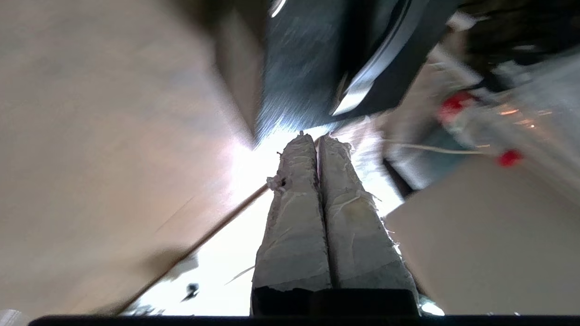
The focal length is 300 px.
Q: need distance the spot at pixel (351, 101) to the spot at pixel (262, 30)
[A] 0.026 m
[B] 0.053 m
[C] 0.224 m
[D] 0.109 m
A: D
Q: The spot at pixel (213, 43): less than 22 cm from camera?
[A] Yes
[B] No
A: B
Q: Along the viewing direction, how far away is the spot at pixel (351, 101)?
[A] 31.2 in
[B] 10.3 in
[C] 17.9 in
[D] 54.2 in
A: B
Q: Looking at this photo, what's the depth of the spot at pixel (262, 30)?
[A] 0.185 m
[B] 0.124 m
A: A
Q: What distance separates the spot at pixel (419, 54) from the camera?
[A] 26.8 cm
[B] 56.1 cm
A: A
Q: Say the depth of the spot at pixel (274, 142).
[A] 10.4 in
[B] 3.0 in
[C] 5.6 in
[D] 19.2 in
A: A
